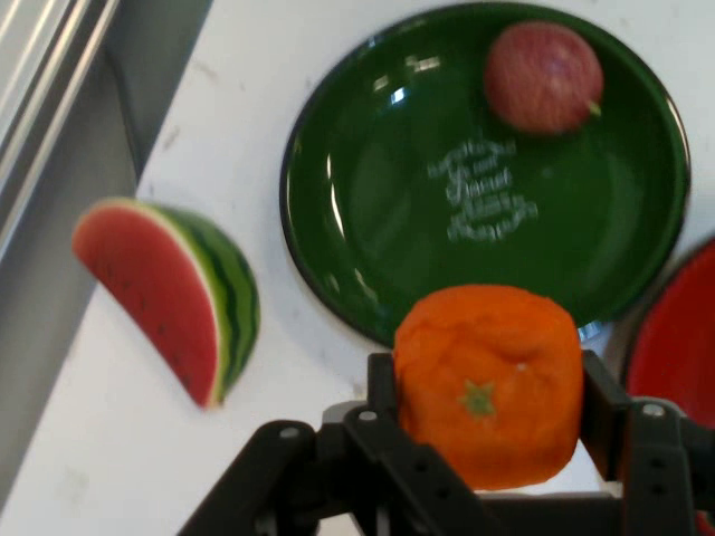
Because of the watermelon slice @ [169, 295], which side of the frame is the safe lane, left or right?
right
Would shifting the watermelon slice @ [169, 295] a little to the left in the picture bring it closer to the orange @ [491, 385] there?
no
